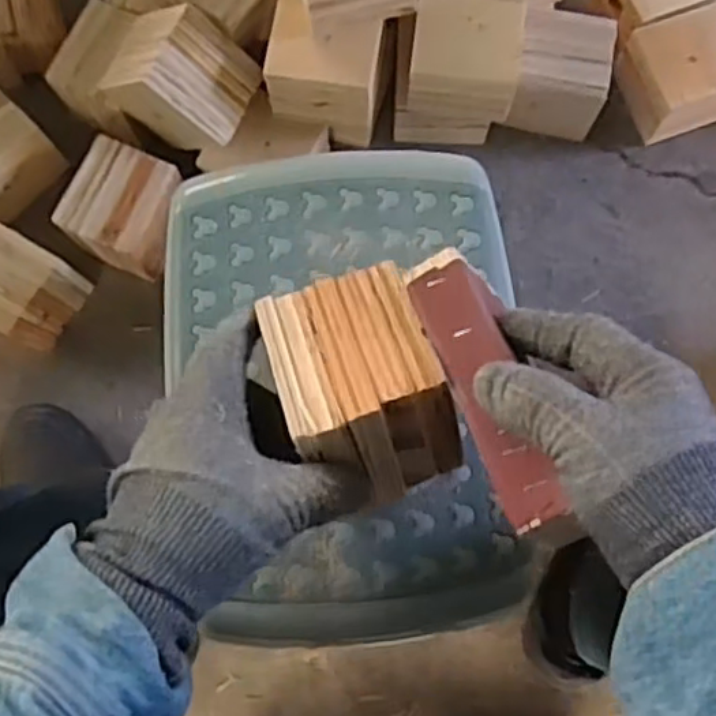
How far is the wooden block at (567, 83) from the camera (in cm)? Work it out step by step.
Endpoints: (576, 12), (548, 137)
Real size ≈ 12.8 cm
Size in the image = √((576 - 548)² + (137 - 12)²) = 128 px
Focal length ≈ 850 px
Depth = focal length · real size / size in the image = 850 · 12.8 / 128 = 85.0 cm
